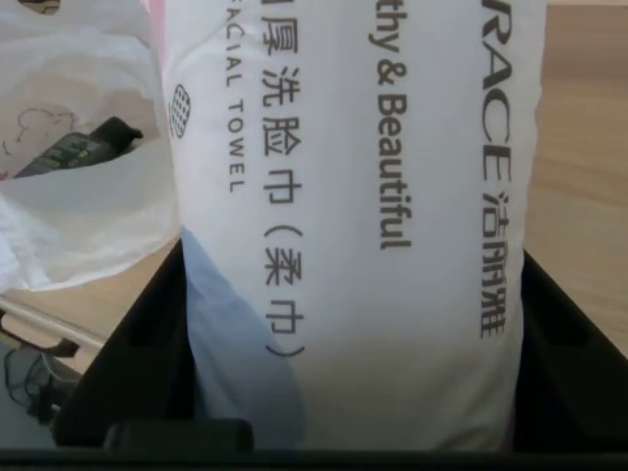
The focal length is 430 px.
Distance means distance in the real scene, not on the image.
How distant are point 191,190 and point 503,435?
7.7 centimetres

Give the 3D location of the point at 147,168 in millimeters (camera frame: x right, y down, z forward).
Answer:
(-115, -47, 294)

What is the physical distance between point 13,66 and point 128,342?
471 mm

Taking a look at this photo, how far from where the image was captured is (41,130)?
0.473m

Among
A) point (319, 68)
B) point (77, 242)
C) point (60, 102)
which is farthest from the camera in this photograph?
point (60, 102)

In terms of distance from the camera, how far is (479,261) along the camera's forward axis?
76mm

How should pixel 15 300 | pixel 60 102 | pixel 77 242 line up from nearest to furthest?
1. pixel 77 242
2. pixel 15 300
3. pixel 60 102

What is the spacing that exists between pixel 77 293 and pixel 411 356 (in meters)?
0.328

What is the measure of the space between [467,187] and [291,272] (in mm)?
34

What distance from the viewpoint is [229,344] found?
0.261 ft

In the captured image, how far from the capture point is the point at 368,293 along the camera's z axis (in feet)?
0.245

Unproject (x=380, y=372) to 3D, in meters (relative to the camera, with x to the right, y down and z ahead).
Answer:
(0.012, 0.025, 0.077)

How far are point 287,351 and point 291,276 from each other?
0.045 ft

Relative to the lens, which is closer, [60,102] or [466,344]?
[466,344]

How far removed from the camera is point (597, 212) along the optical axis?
0.317 meters

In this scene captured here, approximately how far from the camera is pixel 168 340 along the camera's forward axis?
0.087 metres

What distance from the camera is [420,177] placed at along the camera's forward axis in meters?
0.073

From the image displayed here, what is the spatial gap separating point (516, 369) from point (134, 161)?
0.275 metres

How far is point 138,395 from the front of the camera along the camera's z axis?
0.232 ft

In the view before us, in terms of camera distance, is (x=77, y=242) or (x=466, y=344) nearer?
(x=466, y=344)

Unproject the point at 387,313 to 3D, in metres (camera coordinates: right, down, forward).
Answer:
(0.013, 0.014, 0.075)

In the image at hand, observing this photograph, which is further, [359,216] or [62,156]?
[62,156]

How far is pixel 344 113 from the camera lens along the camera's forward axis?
0.234 ft
